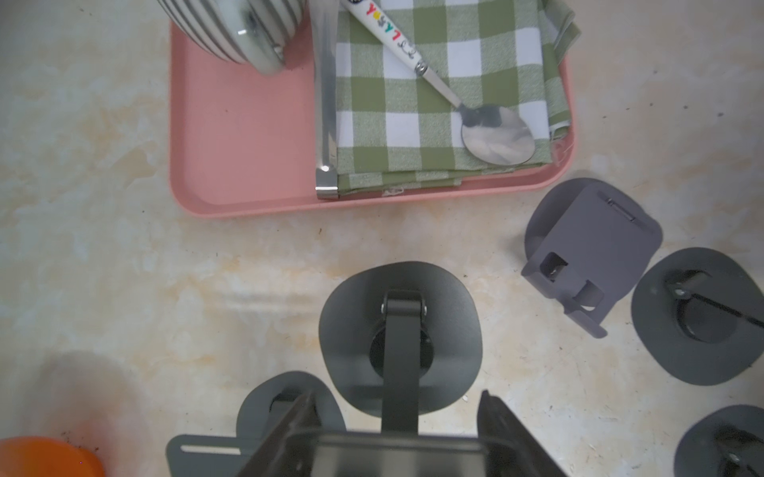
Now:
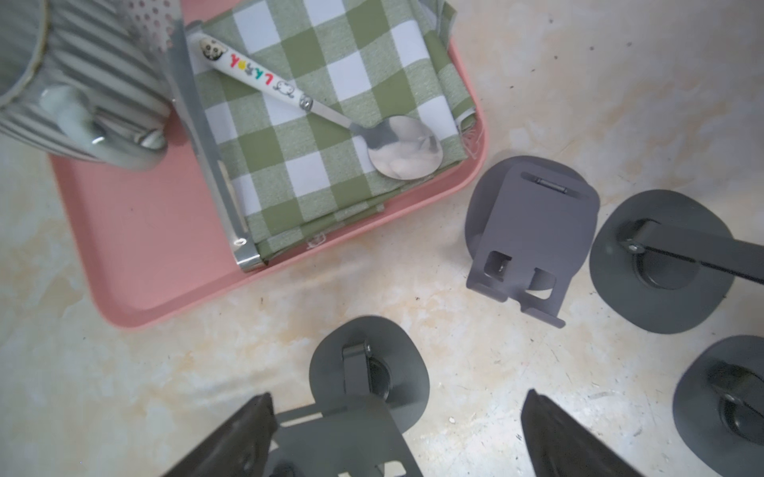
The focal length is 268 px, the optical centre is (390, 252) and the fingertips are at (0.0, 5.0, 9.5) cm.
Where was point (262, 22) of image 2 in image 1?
out of view
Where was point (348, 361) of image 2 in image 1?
[395, 317]
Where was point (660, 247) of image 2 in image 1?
[708, 296]
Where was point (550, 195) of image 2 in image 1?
[619, 219]
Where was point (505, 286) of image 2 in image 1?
[554, 287]
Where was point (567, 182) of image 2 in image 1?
[638, 212]
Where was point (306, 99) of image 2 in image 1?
[422, 64]
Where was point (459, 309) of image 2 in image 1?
[501, 298]
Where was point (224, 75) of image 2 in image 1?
[355, 19]
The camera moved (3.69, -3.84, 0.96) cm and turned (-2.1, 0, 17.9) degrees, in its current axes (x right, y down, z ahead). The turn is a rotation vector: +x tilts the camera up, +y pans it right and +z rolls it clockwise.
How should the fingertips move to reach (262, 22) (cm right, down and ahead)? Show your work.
In image 1: out of view, so can't triangulate
Depth ≈ 18.1 cm
Right of the camera ≈ -8.7 cm
Down from the camera ≈ -14.7 cm
From the fingertips = (right, down, depth) − fingertips = (-8.7, -14.7, 18.1) − (0.0, 5.0, 9.5) = (-8.7, -19.7, 8.6) cm
Between the fingers? no
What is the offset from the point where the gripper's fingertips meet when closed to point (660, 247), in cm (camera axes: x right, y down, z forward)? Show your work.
In image 1: (708, 296)
Lens distortion: small
Without the rotation = (708, 296) rotated by (2.1, 0, -17.9) degrees = (705, 186)
Disparity in y = 186 − 247 = -61 px
Pixels from centre = 186 − 252 = -66 px
Depth = (focal length × move down − pixels from centre × move ahead) / disparity = (268 × (-3.84) − (-66) × 0.96) / (-61) = (-1029.12 − (-63.36)) / (-61) = -965.76 / (-61) = 15.8 cm
Right of the camera = (x − centre x) × depth / focal length = (660 − 390) × 15.8 / 268 = 15.9 cm
Down from the camera = (y − centre y) × depth / focal length = (247 − 252) × 15.8 / 268 = -0.3 cm
From the fingertips = (right, down, depth) − fingertips = (15.9, -0.3, 15.8) − (0.0, 5.0, 9.5) = (15.9, -5.3, 6.3) cm
Between the fingers? no
